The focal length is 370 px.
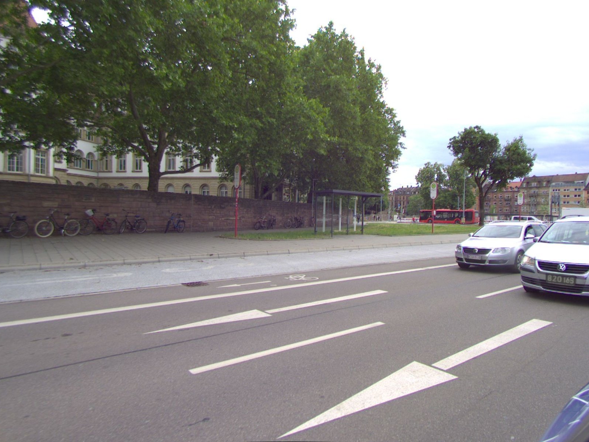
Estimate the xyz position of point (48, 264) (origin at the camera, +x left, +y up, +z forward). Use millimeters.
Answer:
(6379, -1075, 9392)

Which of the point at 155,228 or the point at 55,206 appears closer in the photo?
the point at 55,206

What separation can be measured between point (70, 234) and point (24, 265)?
7915 millimetres

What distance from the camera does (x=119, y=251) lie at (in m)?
11.8

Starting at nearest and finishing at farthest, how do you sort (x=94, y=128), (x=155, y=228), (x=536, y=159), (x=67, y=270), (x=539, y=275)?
(x=539, y=275) → (x=67, y=270) → (x=155, y=228) → (x=94, y=128) → (x=536, y=159)

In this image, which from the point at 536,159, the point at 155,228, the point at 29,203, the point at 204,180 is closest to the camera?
the point at 29,203

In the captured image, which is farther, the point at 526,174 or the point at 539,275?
the point at 526,174

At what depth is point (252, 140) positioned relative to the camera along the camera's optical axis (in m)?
18.9

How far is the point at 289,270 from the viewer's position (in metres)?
10.6

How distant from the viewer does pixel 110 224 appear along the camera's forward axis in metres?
17.7

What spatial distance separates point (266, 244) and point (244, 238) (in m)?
2.45

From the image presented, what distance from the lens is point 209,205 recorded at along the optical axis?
2328cm

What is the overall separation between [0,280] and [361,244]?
12992 millimetres

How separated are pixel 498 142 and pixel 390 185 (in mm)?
13990

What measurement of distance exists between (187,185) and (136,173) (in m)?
8.73

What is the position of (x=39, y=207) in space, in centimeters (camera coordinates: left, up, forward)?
(1076, 53, 1530)

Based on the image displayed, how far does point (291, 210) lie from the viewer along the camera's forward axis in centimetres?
3277

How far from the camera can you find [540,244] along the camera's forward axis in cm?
778

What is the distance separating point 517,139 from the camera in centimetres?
3959

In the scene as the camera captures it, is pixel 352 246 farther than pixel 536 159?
No

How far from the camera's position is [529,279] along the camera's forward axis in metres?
7.40

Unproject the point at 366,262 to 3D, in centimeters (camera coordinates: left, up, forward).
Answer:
(-247, -137, 1262)

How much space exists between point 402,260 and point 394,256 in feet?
3.61
